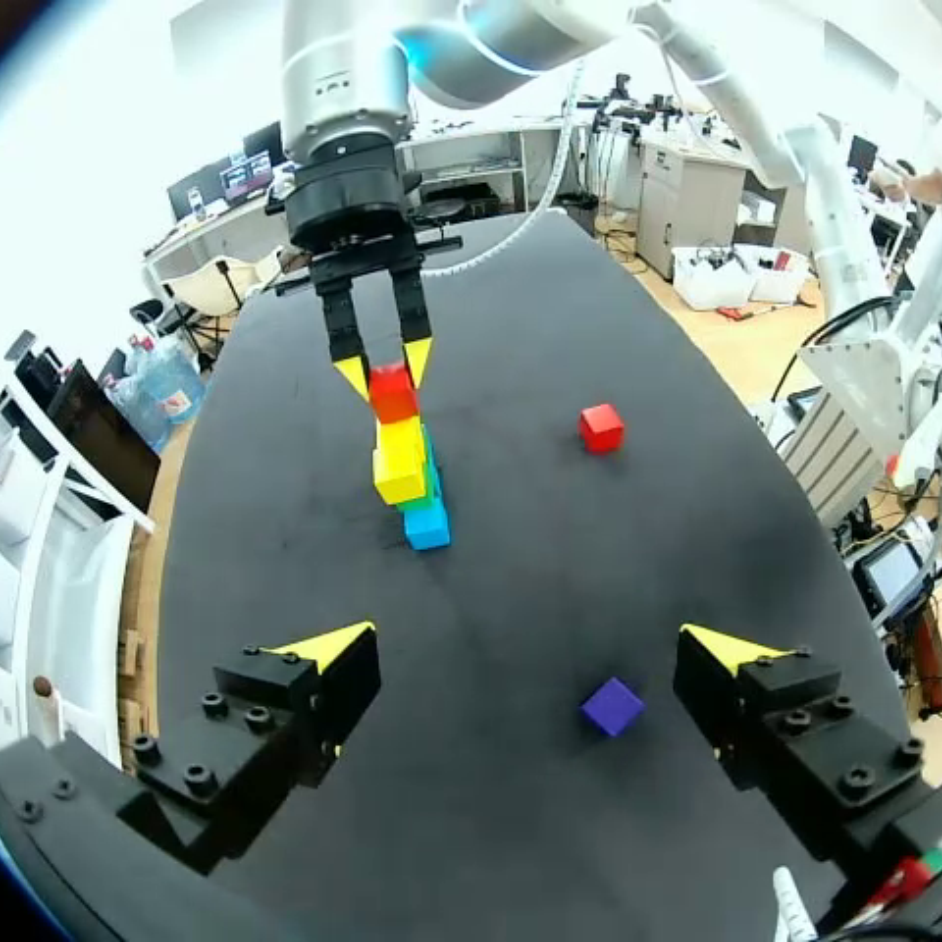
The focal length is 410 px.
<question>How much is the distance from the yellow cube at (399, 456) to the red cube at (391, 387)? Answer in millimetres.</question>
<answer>Looks like 50 mm.</answer>
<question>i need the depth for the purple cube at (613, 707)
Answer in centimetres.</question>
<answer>About 23.4 cm.</answer>
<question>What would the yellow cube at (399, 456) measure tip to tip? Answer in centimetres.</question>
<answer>close to 6.0 cm</answer>
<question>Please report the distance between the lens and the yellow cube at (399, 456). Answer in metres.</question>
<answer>The camera is 0.280 m from the yellow cube at (399, 456).</answer>
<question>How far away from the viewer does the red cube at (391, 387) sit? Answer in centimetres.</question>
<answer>Roughly 27.8 cm.</answer>
